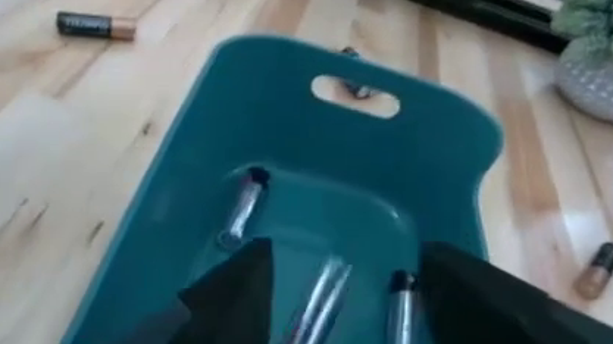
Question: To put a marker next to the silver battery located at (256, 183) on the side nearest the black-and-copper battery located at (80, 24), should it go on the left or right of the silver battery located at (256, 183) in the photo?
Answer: left

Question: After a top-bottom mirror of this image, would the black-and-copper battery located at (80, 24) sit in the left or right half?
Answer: left

